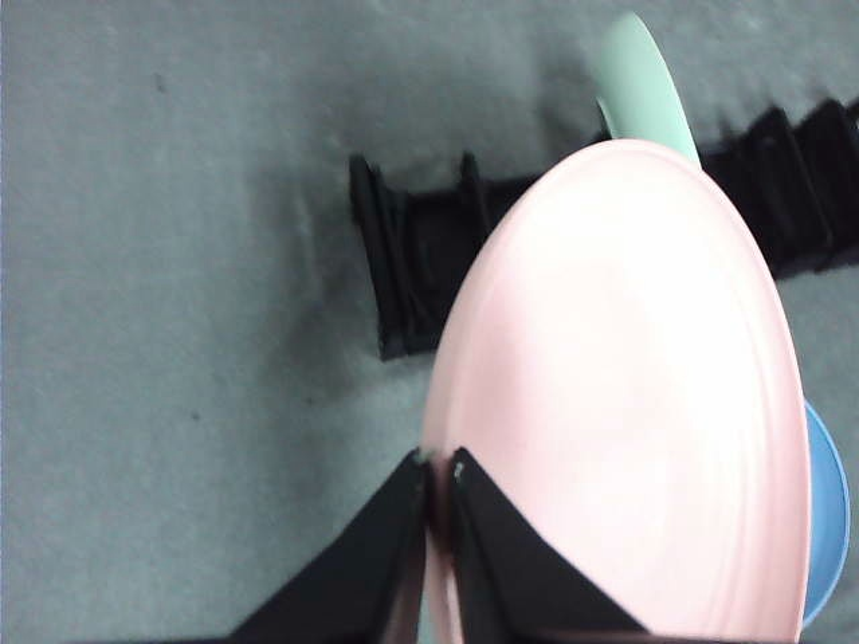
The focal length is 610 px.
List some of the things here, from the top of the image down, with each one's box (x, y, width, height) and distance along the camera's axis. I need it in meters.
- green plate: [596, 13, 105, 153], 0.302 m
- blue plate: [803, 401, 47, 227], 0.415 m

